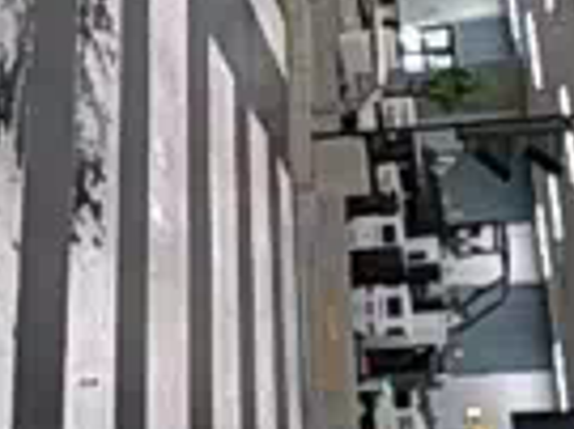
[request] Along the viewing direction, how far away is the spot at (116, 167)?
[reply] 321.3 cm
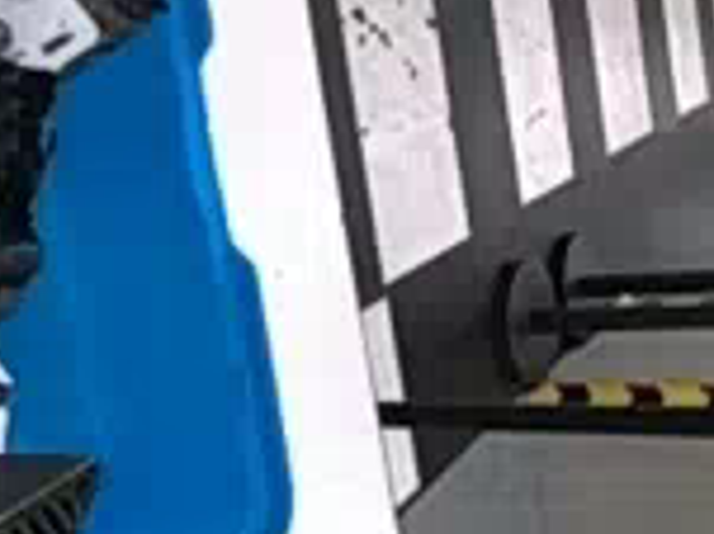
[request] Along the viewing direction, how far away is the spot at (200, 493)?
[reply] 43.1 cm
